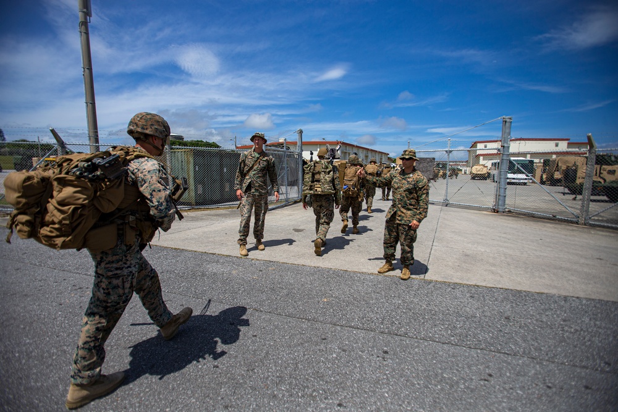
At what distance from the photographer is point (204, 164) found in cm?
1098

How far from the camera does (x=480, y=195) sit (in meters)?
16.4

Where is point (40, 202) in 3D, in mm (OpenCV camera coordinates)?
(-1560, -18, 1770)

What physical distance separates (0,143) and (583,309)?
535 inches

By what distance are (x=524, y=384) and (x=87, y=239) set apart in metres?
3.17

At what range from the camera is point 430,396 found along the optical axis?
209cm

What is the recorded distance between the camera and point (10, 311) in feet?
10.4

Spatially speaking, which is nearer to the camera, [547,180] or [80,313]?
[80,313]

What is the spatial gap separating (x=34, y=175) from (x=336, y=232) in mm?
5725

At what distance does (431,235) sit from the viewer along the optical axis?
6777 millimetres

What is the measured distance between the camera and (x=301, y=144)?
39.0 feet

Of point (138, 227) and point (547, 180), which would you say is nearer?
point (138, 227)

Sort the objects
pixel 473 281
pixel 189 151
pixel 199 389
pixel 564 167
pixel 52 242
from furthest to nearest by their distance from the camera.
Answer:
pixel 564 167 > pixel 189 151 > pixel 473 281 > pixel 199 389 > pixel 52 242

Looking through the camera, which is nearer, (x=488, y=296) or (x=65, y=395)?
(x=65, y=395)

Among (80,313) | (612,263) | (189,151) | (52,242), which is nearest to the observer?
(52,242)

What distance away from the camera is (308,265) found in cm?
457

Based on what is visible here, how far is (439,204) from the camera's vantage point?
42.5 feet

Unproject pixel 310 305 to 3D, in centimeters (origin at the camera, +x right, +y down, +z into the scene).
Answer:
(2, 109, 332)

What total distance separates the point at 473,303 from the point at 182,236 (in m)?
5.30

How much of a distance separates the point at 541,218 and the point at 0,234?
13.6 metres

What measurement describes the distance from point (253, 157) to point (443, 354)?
3.99 meters

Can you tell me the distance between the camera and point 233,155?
1195 centimetres

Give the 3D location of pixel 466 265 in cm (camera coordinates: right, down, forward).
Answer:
(242, 92, 467)
